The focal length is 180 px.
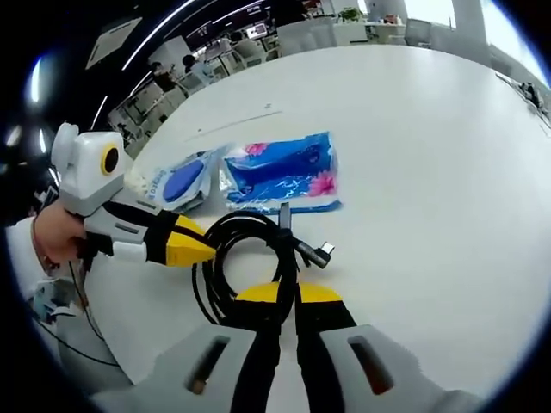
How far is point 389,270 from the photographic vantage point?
12.1cm

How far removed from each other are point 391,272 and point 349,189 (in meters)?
0.091

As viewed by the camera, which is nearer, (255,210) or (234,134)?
(255,210)

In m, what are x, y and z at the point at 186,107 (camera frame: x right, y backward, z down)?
(-0.475, -0.700, -0.448)

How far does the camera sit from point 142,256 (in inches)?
4.26

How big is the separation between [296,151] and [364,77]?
1.003 feet

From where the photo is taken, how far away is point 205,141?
35.5cm

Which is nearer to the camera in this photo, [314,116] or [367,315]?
[367,315]

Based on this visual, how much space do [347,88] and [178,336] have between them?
1.577 feet

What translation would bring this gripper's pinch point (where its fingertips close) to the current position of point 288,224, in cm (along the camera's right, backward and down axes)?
(-0.8, -0.9, -3.7)

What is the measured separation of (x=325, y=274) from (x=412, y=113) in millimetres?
264

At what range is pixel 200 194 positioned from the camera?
0.206m

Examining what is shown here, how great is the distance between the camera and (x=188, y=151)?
0.364 m

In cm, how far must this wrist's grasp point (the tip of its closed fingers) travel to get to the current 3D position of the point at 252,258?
5.9

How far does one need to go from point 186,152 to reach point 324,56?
0.570 meters

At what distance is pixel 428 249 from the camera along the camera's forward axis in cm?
11.5

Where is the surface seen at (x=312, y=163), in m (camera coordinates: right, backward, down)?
(0.029, -0.186, -0.040)

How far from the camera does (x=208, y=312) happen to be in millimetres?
147

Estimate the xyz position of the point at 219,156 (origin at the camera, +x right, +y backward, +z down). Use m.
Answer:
(-0.090, -0.232, -0.061)

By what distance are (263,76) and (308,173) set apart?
21.12 inches

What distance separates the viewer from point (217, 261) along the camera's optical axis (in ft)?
0.544

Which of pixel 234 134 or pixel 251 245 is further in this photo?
pixel 234 134

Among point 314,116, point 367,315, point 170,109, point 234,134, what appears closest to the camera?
point 367,315

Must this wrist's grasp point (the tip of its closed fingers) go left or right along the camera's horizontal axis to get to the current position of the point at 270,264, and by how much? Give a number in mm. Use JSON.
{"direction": "left", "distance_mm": 24}

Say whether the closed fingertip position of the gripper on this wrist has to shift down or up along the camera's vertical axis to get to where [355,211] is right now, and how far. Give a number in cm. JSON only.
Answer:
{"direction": "up", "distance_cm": 4.6}

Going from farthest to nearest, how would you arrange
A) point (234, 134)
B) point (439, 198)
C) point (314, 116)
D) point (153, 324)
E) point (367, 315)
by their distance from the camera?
point (234, 134)
point (314, 116)
point (153, 324)
point (439, 198)
point (367, 315)

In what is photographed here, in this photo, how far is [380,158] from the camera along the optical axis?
0.182 meters
